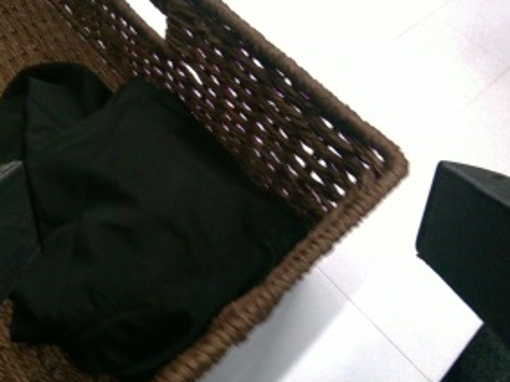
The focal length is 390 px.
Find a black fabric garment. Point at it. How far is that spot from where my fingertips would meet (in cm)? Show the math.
Where the fingertips would meet: at (217, 194), depth ~ 10.8 cm
Black fabric garment: at (164, 233), depth ~ 17.5 cm
Forward = object depth - fingertip depth = 17.5 - 10.8 = 6.7 cm
Right of the fingertips ~ -2.0 cm
Down from the fingertips ~ 1.5 cm
Distance = sqrt(forward**2 + right**2 + down**2) = sqrt(6.7**2 + (-2.0)**2 + 1.5**2) = 7.2 cm
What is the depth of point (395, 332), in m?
0.246
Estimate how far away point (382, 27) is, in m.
0.381
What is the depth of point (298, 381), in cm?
22.6
